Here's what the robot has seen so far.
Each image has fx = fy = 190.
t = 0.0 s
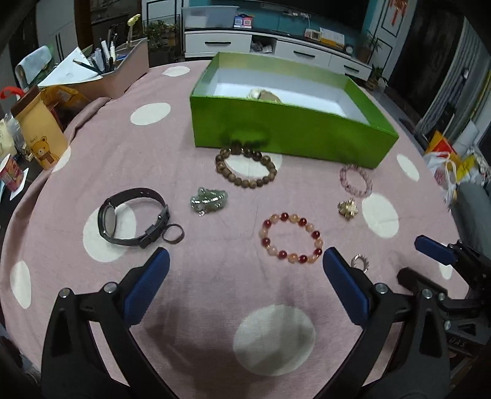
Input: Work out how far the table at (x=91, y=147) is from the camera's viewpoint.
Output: ~21.4 cm
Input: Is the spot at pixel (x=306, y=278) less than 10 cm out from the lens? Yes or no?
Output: no
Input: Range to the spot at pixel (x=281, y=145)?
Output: ~22.4 cm
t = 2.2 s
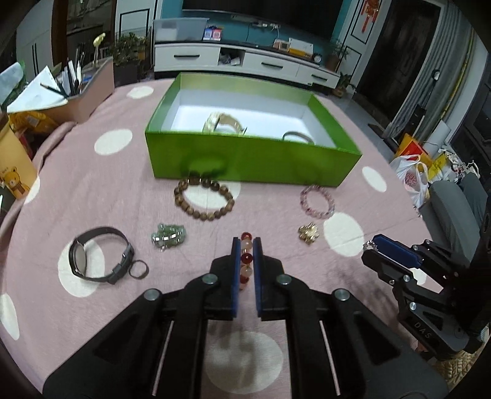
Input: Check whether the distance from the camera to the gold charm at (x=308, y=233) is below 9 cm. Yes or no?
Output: no
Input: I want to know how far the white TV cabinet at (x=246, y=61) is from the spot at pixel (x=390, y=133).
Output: ~185.0 cm
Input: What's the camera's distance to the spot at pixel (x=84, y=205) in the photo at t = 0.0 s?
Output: ~16.5 cm
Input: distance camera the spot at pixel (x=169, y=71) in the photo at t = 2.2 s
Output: ~139.6 cm
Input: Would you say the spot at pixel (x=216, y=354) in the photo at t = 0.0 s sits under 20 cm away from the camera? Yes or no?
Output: yes
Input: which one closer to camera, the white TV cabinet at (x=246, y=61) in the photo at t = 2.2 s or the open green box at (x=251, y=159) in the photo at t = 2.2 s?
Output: the open green box
